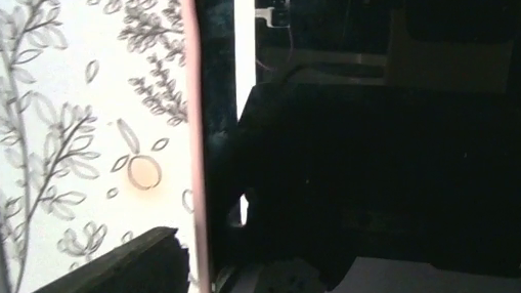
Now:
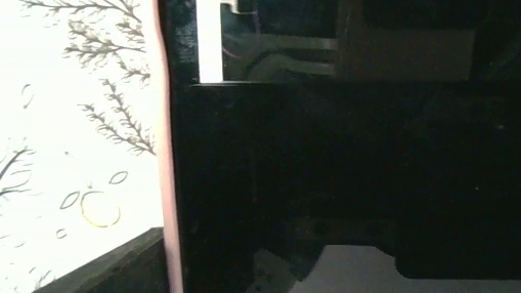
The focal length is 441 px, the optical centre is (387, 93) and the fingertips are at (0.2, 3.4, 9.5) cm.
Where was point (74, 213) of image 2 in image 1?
[123, 175]
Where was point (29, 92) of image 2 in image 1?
[93, 68]
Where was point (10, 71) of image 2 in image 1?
[80, 49]
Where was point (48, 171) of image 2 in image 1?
[105, 137]
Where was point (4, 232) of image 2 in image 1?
[67, 189]
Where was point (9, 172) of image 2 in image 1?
[74, 137]
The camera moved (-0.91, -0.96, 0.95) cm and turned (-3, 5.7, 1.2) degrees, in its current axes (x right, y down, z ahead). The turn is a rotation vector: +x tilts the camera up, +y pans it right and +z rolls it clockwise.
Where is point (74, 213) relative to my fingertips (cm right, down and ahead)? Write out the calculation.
Match in image 1: (123, 175)
Lens distortion: small
Without the rotation = (123, 175) rotated by (3, -5.7, -1.2) degrees = (64, 162)
Parallax in y = 162 - 213 = -51 px
Pixels from centre = 162 - 93 = 69 px
Depth = (focal length * move down - pixels from centre * move ahead) / parallax = (441 * (-0.96) - 69 * 0.95) / (-51) = (-423.36 - 65.55) / (-51) = -488.91 / (-51) = 9.6 cm
Right of the camera = (x - centre x) * depth / focal length = (74 - 387) * 9.6 / 441 = -6.8 cm
Down from the camera = (y - centre y) * depth / focal length = (213 - 93) * 9.6 / 441 = 2.6 cm
From the fingertips = (right, down, depth) - fingertips = (-6.8, 2.6, 9.6) - (0.2, 3.4, 9.5) = (-7.0, -0.8, 0.1) cm
Between the fingers? no
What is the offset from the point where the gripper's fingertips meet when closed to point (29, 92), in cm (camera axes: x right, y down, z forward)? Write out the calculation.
Match in image 1: (93, 68)
Lens distortion: small
Without the rotation = (93, 68) rotated by (3, -5.7, -1.2) degrees = (23, 49)
Parallax in y = 49 - 92 = -43 px
Pixels from centre = 49 - 93 = -44 px
Depth = (focal length * move down - pixels from centre * move ahead) / parallax = (441 * (-0.96) - (-44) * 0.95) / (-43) = (-423.36 - (-41.8)) / (-43) = -381.56 / (-43) = 8.9 cm
Right of the camera = (x - centre x) * depth / focal length = (29 - 387) * 8.9 / 441 = -7.2 cm
Down from the camera = (y - centre y) * depth / focal length = (92 - 93) * 8.9 / 441 = 0.0 cm
From the fingertips = (right, down, depth) - fingertips = (-7.2, 0.0, 8.9) - (0.2, 3.4, 9.5) = (-7.4, -3.4, -0.6) cm
Between the fingers? no
